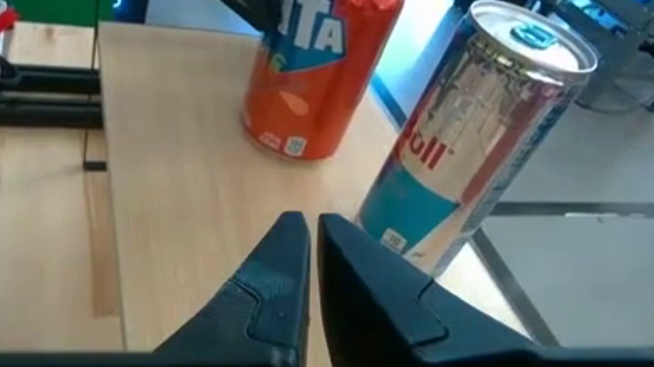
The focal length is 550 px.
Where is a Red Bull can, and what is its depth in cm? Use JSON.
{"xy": [460, 153], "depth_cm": 21.8}
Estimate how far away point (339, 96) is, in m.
0.29
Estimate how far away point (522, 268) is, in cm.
180.6
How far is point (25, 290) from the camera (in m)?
0.38
